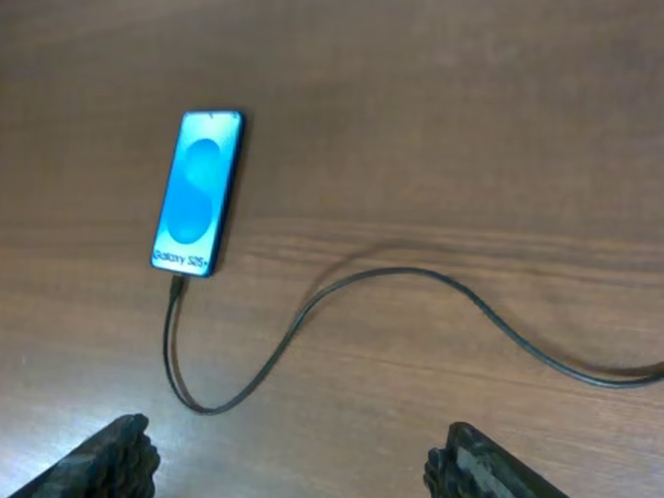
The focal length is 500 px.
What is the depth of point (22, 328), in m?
0.565
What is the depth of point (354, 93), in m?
0.422
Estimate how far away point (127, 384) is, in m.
0.480
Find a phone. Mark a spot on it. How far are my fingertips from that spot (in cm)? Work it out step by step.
Where the fingertips would meet: at (297, 443), depth: about 9.5 cm
Phone: at (209, 134), depth: about 47.6 cm
Forward = object depth - fingertip depth = 47.6 - 9.5 = 38.1 cm
Right of the fingertips: about -8.6 cm
Down from the fingertips: about -15.7 cm
Straight-line distance = sqrt(forward^2 + right^2 + down^2) = sqrt(38.1^2 + (-8.6)^2 + (-15.7)^2) = 42.1 cm
